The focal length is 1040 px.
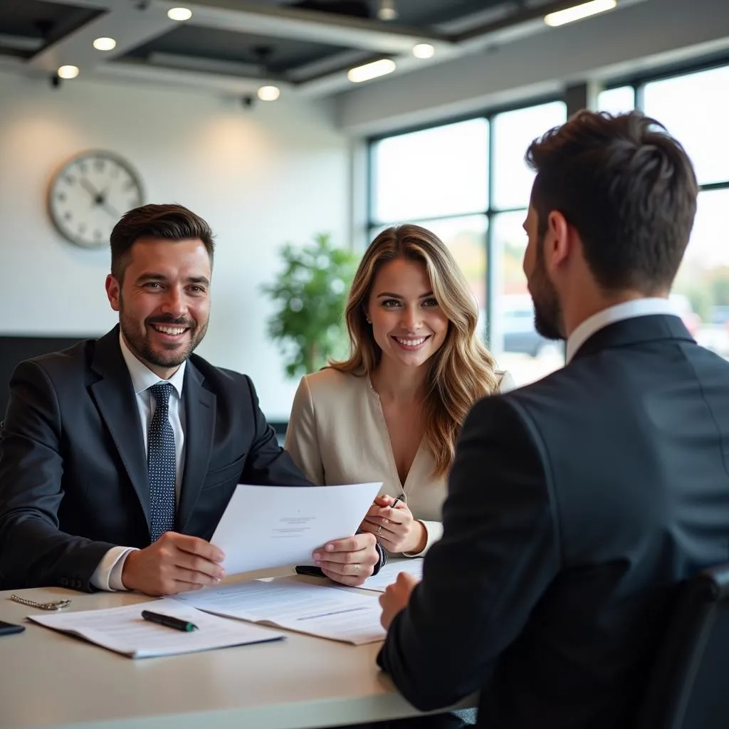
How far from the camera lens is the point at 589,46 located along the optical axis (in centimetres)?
697

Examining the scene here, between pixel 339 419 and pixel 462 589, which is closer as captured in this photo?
pixel 462 589

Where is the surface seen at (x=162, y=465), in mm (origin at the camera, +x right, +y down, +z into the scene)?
(-453, 227, 2342)

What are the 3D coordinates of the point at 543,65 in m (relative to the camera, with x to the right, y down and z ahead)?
(1.26, -2.11, 7.37)

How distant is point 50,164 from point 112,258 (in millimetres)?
6111

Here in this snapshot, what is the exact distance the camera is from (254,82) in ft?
27.5

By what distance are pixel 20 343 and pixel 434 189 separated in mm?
5937

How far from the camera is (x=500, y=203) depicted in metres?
8.30

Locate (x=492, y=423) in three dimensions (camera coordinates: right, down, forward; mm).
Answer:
(148, 69, 1213)

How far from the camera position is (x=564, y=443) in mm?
1188

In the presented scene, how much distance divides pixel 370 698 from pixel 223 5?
17.9 ft

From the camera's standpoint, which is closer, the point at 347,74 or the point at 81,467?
the point at 81,467

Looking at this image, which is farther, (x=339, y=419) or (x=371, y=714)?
(x=339, y=419)

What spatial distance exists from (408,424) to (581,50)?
4.91 m

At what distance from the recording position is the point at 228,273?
891 cm

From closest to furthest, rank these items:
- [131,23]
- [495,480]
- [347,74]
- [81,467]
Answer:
[495,480]
[81,467]
[131,23]
[347,74]

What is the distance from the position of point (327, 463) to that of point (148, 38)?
16.3 feet

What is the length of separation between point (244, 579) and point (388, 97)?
289 inches

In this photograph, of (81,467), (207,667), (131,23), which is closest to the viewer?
(207,667)

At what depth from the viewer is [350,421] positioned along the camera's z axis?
2889 mm

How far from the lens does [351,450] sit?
285cm

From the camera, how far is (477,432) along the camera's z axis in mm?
1231

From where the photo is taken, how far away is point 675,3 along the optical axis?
6441 mm
